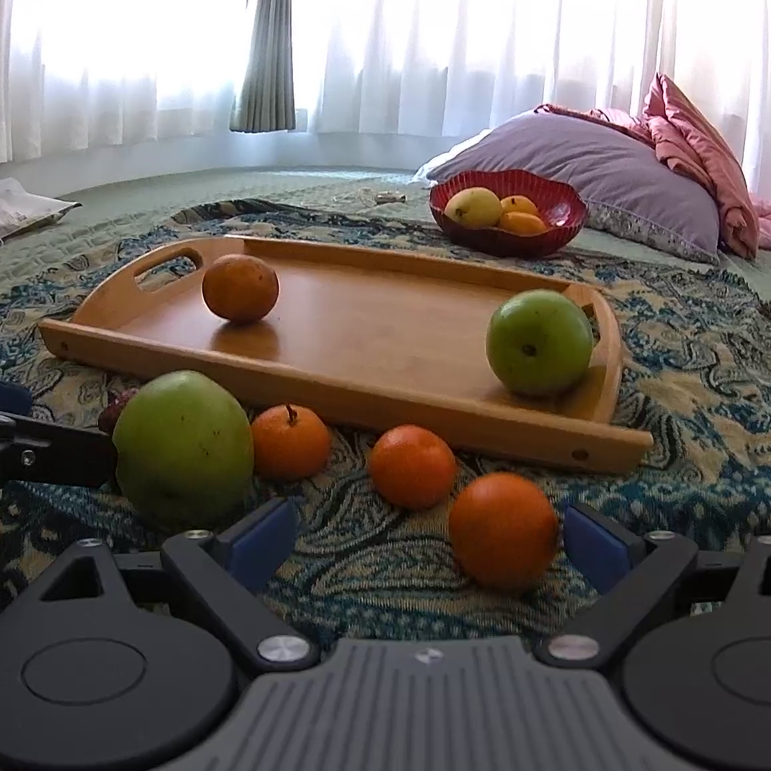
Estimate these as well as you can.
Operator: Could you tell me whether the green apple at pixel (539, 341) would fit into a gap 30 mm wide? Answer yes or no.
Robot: no
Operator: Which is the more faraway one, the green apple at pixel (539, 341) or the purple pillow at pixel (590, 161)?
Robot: the purple pillow
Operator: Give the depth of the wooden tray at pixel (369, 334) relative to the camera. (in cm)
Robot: 32.3 cm
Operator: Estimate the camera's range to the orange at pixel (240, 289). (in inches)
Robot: 11.5 in
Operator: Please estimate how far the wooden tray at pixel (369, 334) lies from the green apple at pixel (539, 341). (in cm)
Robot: 12.5 cm
